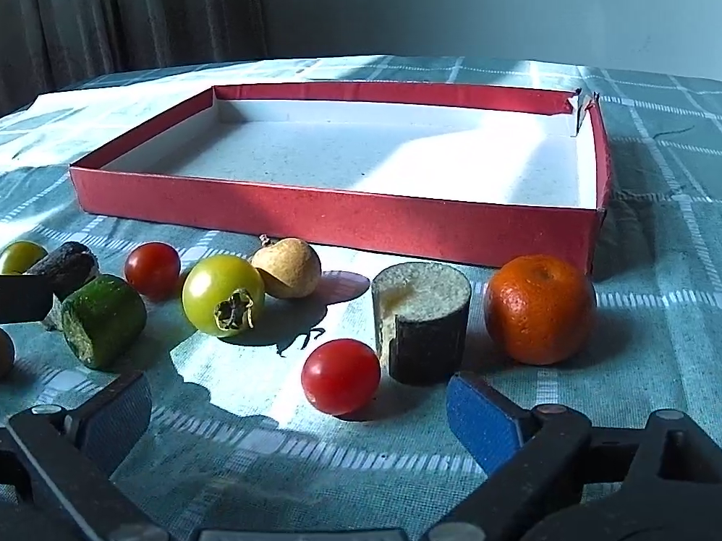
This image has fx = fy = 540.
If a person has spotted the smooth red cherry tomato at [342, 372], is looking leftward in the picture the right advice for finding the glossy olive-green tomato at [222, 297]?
yes
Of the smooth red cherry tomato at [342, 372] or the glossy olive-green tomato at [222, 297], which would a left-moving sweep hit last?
the glossy olive-green tomato
